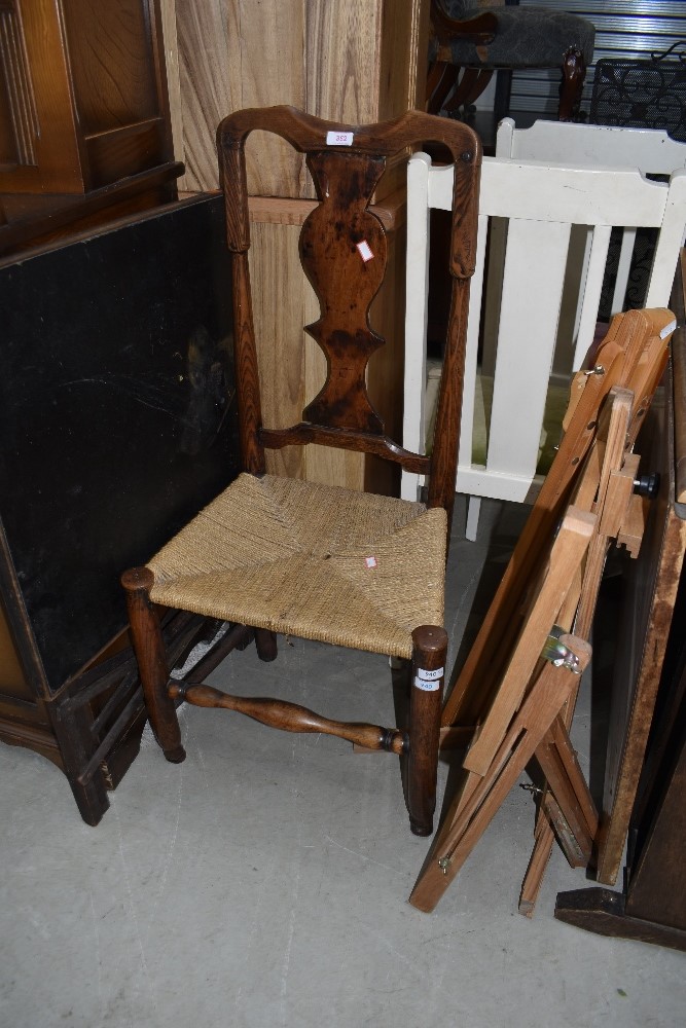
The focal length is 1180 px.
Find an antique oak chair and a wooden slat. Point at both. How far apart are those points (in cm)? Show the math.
Antique oak chair: pixel (313, 523), depth ≈ 195.9 cm
Wooden slat: pixel (526, 341), depth ≈ 203.0 cm
Offset across the image ≈ 48.0 cm
Depth offset = 203.0 − 195.9 = 7.1 cm
Distance = √(offset across the image² + depth offset²) = √(48.0² + 7.1²) = 48.5 cm
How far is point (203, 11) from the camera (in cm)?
188.8
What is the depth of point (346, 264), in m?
1.861
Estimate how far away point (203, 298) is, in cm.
194.2
